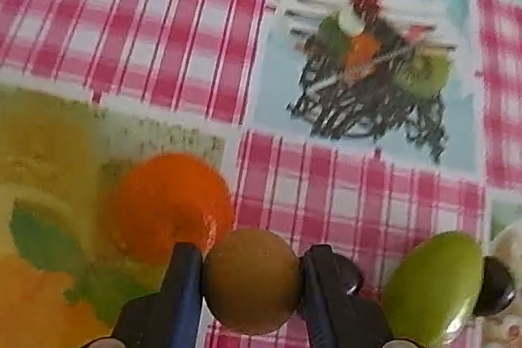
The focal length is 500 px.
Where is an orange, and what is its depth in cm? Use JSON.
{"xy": [172, 197], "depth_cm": 15.9}
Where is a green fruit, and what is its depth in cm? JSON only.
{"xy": [429, 296], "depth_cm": 16.9}
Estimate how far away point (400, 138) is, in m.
0.225
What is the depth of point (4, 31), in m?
0.199
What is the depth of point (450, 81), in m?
0.244
